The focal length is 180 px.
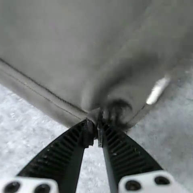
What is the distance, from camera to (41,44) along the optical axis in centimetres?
15.0

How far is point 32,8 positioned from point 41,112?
0.283 ft

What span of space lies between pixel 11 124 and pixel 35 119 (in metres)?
0.023

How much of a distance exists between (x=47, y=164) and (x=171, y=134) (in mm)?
122

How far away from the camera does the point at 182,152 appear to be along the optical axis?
0.172m

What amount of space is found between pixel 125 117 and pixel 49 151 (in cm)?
7.6

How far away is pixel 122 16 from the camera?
0.140 m

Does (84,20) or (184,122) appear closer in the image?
(84,20)

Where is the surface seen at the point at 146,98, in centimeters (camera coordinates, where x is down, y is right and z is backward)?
(0.2, 4.2, -15.1)

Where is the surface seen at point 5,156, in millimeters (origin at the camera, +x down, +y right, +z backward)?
(59, -90, -184)

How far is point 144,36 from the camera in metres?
0.142

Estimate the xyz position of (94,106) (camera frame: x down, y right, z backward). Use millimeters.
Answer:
(8, -2, -160)

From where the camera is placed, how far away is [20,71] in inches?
6.18

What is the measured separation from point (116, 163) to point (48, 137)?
0.103m

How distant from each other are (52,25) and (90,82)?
5.4 centimetres

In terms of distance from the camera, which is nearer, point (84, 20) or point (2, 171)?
point (84, 20)

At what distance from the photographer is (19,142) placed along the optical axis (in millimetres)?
180

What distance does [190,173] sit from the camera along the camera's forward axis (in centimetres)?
17.7

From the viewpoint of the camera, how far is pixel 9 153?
0.601 feet

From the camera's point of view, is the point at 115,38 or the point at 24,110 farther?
the point at 24,110

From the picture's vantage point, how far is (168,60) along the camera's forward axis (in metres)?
0.145
